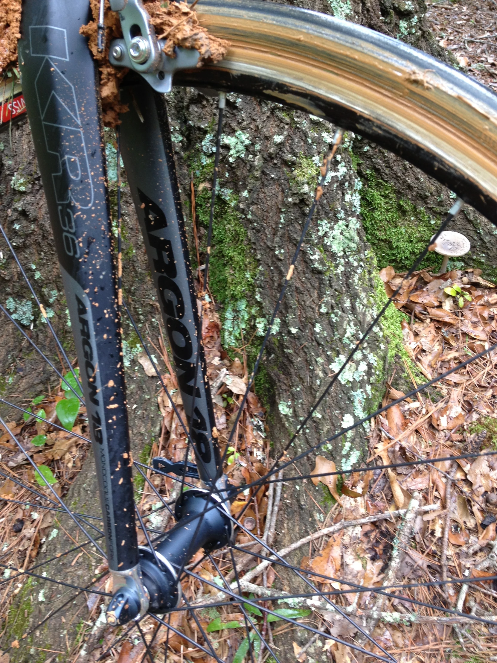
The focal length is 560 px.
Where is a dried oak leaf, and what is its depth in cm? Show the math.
Pixel: (327, 480)
Edges: (317, 456), (341, 505)
Span in the image = √((341 - 317)² + (505 - 456)²) = 55 px
Physical span ≈ 5.5 cm
Depth = focal length · physical span / span in the image = 560 · 5.5 / 55 = 56.0 cm
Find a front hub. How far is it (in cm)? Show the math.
Pixel: (183, 545)
Edges: (149, 608), (215, 496)
Span in the image = √((215 - 149)² + (608 - 496)²) = 130 px
Physical span ≈ 9.6 cm
Depth = focal length · physical span / span in the image = 560 · 9.6 / 130 = 41.4 cm
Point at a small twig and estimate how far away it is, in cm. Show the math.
Pixel: (313, 537)
Edges: (191, 605), (438, 505)
Span in the image = √((438 - 191)² + (605 - 505)²) = 266 px
Physical span ≈ 26.0 cm
Depth = focal length · physical span / span in the image = 560 · 26.0 / 266 = 54.7 cm
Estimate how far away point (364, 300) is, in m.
0.595
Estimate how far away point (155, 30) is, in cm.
35.0
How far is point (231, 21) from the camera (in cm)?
34.8
